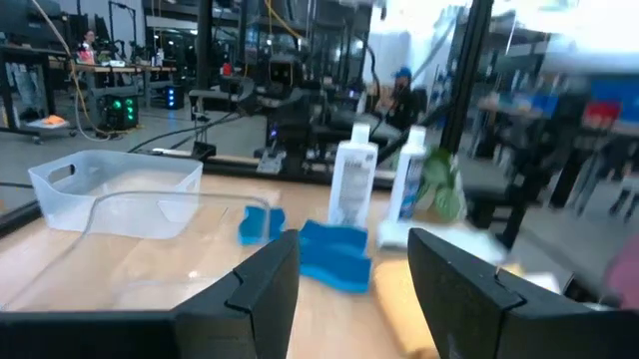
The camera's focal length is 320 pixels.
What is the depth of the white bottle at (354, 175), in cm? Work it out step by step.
True size ≈ 6.4 cm
Edges: (333, 172), (373, 178)
Size in pixels = sqrt((373 - 333)^2 + (178 - 172)^2) = 40 px
Depth = focal length * true size / size in pixels = 320 * 6.4 / 40 = 51.2 cm
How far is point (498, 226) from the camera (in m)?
0.830
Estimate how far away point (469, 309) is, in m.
0.069
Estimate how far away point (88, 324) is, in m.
0.035
